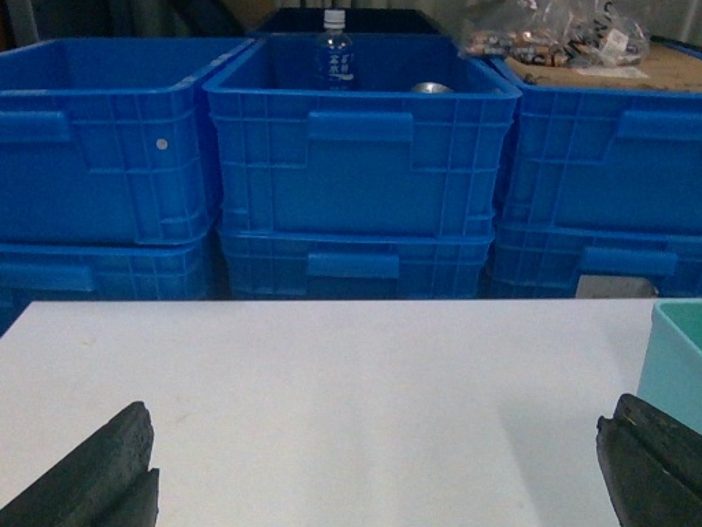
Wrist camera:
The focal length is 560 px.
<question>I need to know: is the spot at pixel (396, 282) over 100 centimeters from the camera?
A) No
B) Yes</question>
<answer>A) No</answer>
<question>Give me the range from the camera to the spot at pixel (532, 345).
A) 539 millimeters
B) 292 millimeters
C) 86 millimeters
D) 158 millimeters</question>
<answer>A) 539 millimeters</answer>
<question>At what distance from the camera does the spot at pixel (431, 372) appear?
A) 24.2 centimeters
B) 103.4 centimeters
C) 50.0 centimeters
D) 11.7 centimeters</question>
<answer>C) 50.0 centimeters</answer>
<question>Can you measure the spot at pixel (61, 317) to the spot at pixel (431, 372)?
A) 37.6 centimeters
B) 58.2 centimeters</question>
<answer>A) 37.6 centimeters</answer>
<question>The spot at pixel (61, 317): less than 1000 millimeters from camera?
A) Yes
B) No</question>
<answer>A) Yes</answer>
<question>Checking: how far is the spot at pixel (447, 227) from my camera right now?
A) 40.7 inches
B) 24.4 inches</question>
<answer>B) 24.4 inches</answer>
